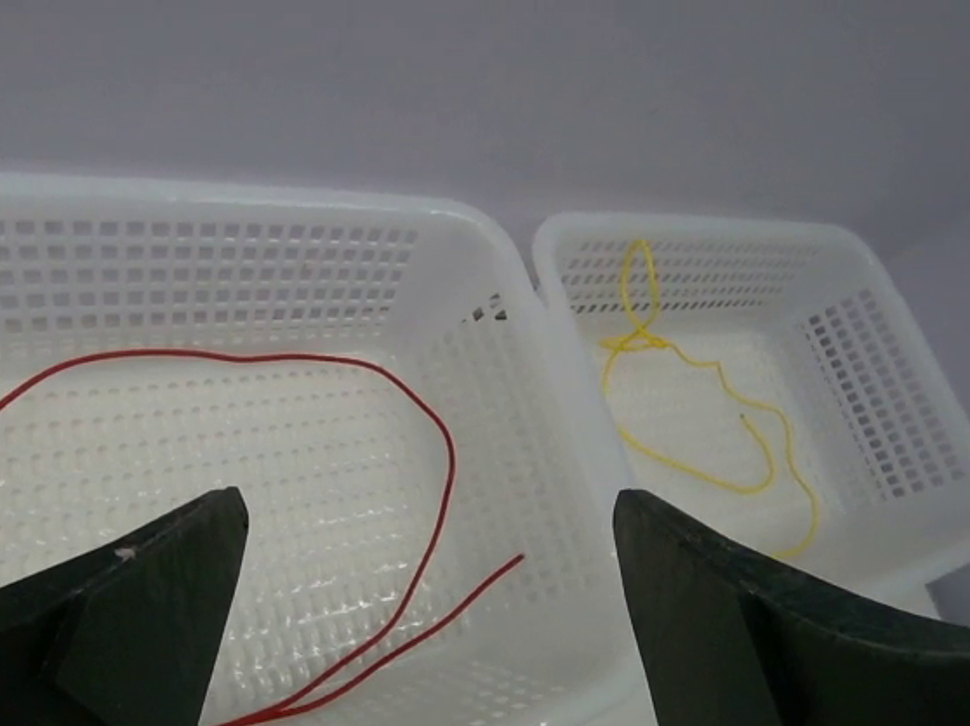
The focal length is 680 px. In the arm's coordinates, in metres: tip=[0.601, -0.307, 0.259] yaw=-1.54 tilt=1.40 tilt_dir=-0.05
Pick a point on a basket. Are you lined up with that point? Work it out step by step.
Basket: pixel (23, 273)
Where the gripper would land, going straight down: (246, 660)
Error right in the image ~ -0.127 m
Error up in the image ~ 0.141 m
Image right, in the arm's axes = (cos(yaw), sin(yaw)) = (cos(-1.54), sin(-1.54)) = (0.031, -1.000)
Image up, in the arm's axes = (-sin(yaw), cos(yaw)) = (1.000, 0.031)
Move = error right * image right + error up * image up = -0.127 * (0.031, -1.000) + 0.141 * (1.000, 0.031) = (0.137, 0.131) m
Target = tip + move = (0.601, -0.307) + (0.137, 0.131) = (0.738, -0.176) m
Length of the move = sqrt(0.137**2 + 0.131**2) = 0.190 m
Lined up (within 0.02 m)? 0.190 >= 0.02, so no
